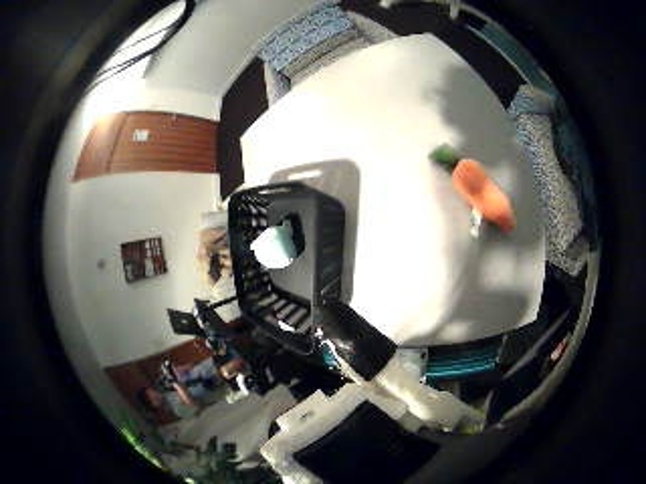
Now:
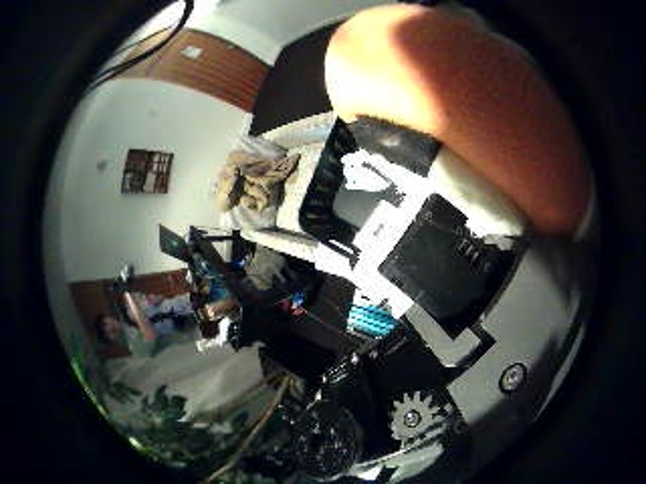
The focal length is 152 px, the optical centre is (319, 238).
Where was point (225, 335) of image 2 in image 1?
[244, 388]
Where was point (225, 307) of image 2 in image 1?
[234, 367]
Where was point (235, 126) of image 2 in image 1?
[206, 193]
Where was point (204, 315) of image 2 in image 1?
[221, 376]
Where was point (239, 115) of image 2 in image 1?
[206, 181]
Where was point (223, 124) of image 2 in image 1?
[194, 194]
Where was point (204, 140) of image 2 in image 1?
[184, 213]
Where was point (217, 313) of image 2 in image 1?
[230, 373]
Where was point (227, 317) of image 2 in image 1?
[239, 374]
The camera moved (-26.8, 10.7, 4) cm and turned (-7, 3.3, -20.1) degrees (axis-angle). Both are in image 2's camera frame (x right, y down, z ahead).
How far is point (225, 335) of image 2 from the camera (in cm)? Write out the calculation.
In image 1: (244, 388)
Lens distortion: too large to triangulate
Estimated depth ~ 59.4 cm
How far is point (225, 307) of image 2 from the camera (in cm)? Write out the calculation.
In image 1: (234, 367)
Lens distortion: too large to triangulate
Estimated depth ~ 61.4 cm
